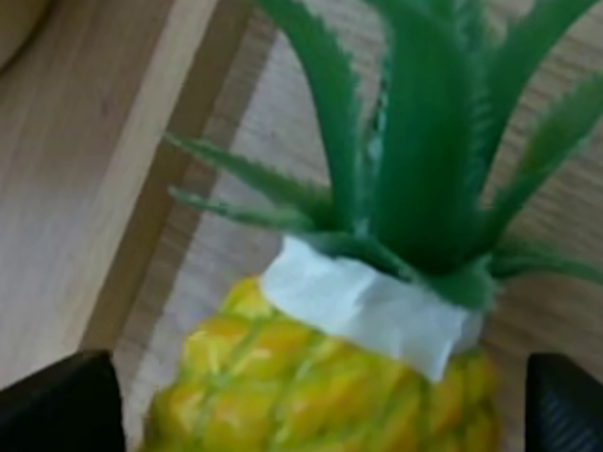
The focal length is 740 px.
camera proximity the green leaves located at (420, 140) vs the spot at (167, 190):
The green leaves located at (420, 140)
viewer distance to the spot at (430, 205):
3.8 inches
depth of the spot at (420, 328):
3.8 inches
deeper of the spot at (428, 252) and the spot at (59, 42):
The spot at (59, 42)
